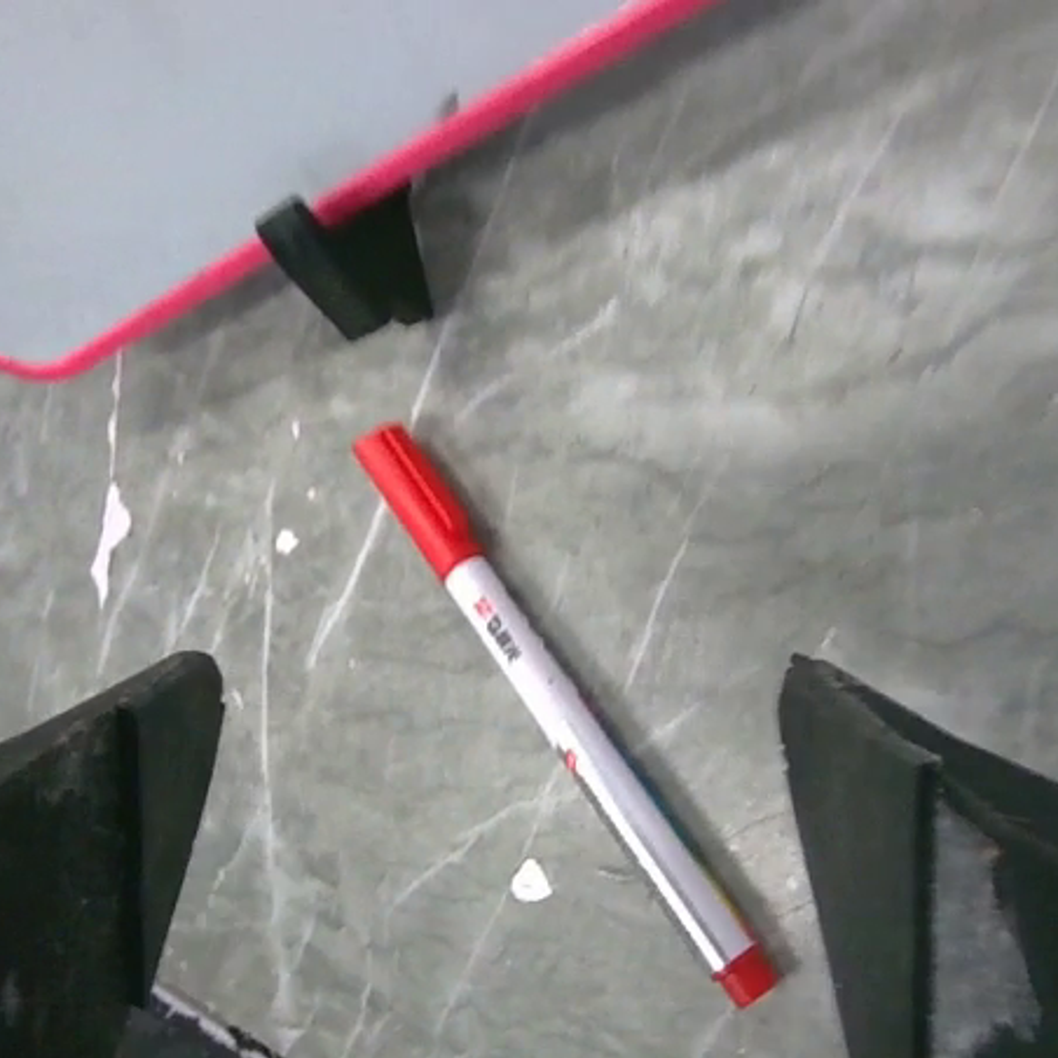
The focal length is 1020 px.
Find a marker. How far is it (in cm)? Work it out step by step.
Pixel: (424, 504)
Edge pixels: (374, 432), (758, 995)
Apparent span = sqrt((758 - 374)**2 + (995 - 432)**2) = 681 px
Real span ~ 13.7 cm
Depth = focal length * real span / apparent span = 1020 * 13.7 / 681 = 20.5 cm
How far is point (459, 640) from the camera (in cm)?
22.5
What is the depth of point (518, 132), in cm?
21.5
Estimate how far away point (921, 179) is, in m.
0.166
